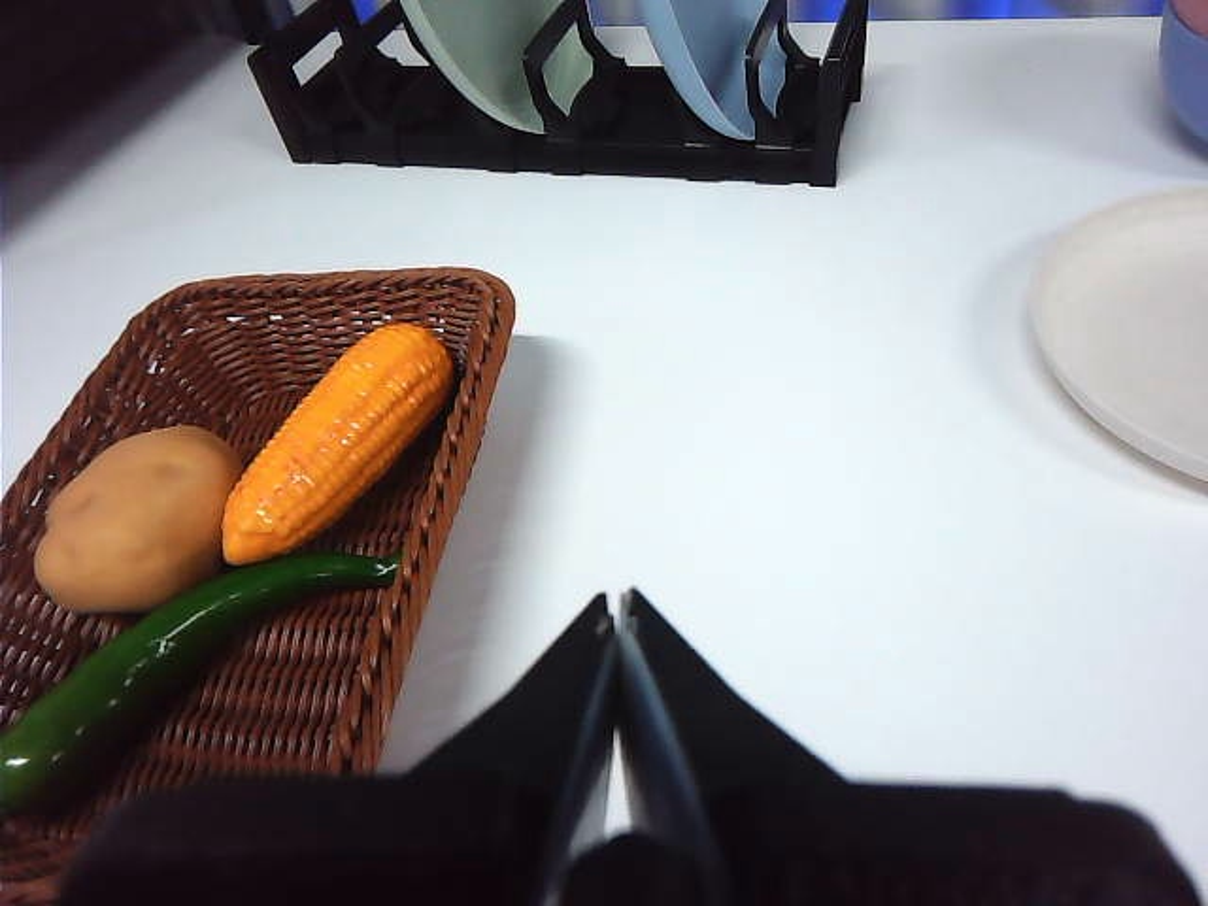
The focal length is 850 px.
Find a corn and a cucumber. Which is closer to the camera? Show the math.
Corn: at (340, 438), depth: about 34.1 cm
Cucumber: at (140, 661), depth: about 30.1 cm
Compare the depths: 30.1 < 34.1
Answer: cucumber
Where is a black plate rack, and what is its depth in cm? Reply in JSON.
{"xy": [567, 114], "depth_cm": 56.7}
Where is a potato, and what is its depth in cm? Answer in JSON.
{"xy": [136, 514], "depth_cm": 31.2}
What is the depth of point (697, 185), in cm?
53.4
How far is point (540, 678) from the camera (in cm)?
9.9
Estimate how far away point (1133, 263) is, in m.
0.415
